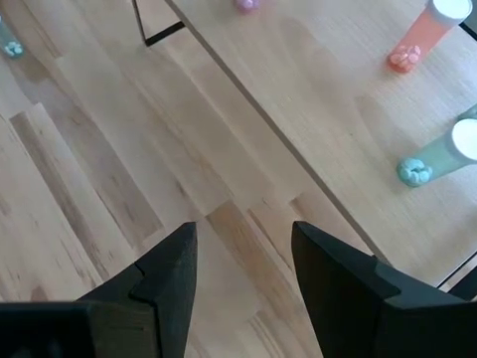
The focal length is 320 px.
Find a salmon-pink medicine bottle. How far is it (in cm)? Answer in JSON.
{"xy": [432, 20], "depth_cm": 21.4}
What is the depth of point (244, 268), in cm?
36.1
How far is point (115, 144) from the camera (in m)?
0.40
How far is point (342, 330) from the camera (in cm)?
7.2
